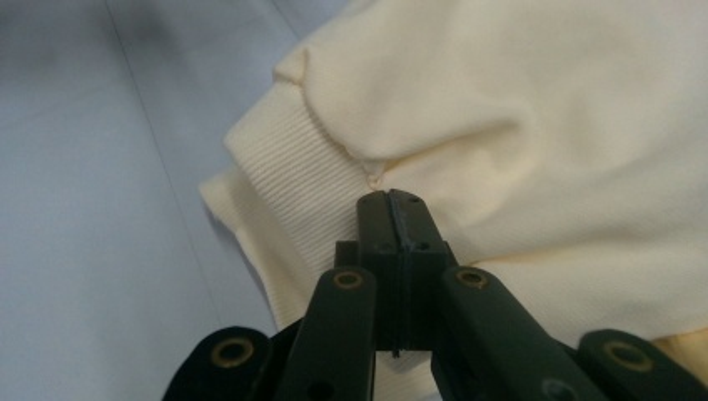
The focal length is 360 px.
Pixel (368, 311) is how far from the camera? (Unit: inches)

2.5 inches.

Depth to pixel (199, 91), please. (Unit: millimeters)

194 millimeters.

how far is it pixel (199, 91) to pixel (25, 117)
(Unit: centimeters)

9.7 centimeters.

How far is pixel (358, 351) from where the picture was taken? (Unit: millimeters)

55 millimeters.

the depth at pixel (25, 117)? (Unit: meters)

0.196 meters.

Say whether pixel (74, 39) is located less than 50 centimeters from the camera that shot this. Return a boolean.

True

